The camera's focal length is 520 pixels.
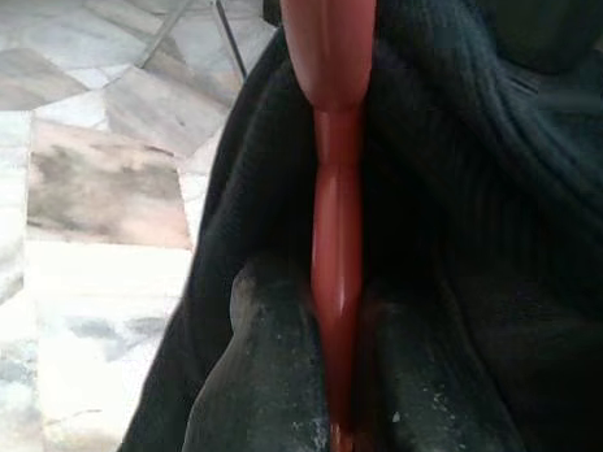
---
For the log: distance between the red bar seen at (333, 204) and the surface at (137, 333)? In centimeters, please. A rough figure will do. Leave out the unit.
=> 86
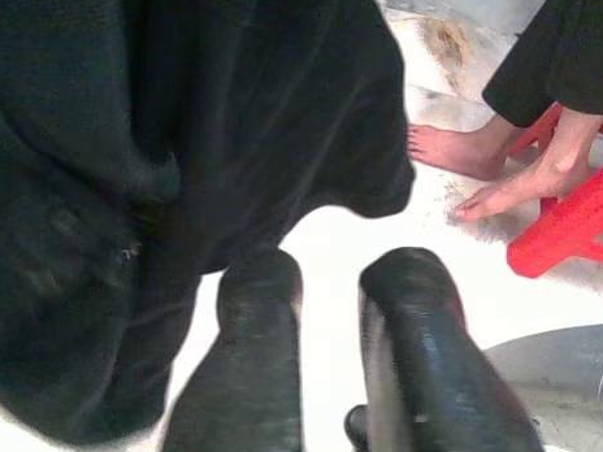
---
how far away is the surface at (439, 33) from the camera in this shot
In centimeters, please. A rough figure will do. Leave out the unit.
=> 121
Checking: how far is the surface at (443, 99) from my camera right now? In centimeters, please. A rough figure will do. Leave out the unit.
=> 112
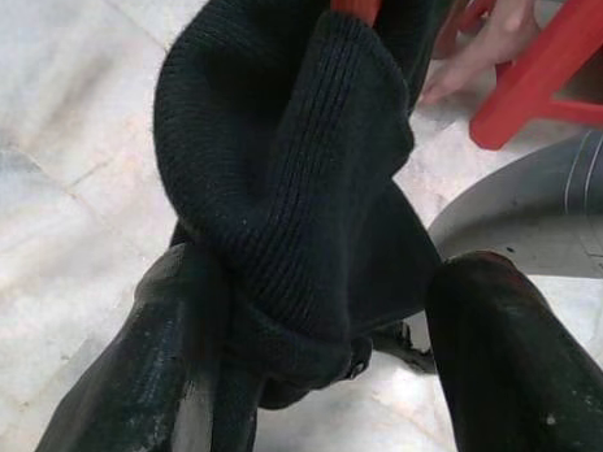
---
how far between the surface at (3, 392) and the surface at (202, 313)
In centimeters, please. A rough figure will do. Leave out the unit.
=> 73
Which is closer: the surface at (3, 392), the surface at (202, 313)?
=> surface at (202, 313)
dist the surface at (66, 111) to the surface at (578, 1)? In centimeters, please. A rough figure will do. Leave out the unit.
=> 81
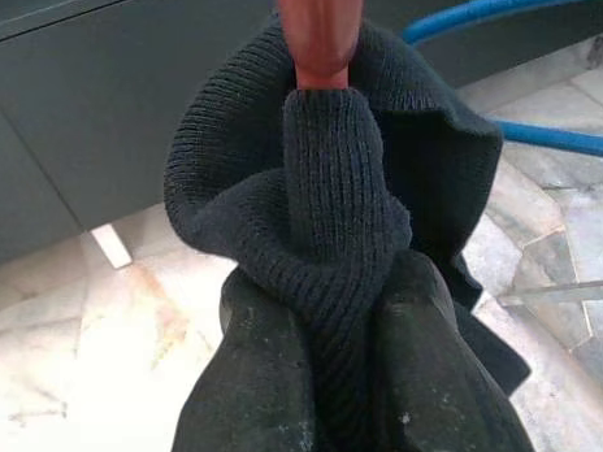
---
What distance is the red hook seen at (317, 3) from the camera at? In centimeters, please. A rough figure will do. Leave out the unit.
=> 6
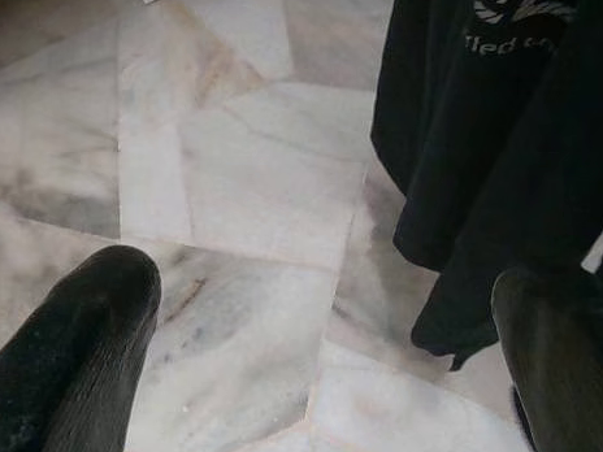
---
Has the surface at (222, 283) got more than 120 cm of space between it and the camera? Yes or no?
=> no
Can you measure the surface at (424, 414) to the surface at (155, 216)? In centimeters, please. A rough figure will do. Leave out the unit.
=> 47
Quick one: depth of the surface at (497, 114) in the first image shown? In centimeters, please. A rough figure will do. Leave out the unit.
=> 6
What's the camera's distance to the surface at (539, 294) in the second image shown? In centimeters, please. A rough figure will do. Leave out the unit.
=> 94
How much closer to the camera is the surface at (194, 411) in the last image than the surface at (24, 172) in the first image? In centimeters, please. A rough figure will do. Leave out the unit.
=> 37
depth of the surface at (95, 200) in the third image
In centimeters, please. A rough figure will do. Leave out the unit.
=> 79
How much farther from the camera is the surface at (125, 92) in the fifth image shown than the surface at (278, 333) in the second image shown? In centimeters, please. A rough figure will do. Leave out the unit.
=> 80
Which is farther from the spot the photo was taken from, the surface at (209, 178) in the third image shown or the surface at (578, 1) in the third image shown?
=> surface at (578, 1) in the third image shown
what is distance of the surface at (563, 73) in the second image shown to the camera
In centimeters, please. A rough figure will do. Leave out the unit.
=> 75
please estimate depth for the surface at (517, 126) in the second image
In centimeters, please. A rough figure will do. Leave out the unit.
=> 87
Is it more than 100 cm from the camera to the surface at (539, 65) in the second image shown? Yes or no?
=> no
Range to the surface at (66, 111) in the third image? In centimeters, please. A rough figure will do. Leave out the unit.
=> 85
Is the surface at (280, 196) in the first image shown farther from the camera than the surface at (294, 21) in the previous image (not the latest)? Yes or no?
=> yes
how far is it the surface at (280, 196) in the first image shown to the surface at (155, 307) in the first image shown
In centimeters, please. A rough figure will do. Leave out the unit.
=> 87
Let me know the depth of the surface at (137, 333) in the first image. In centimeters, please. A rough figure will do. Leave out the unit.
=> 87
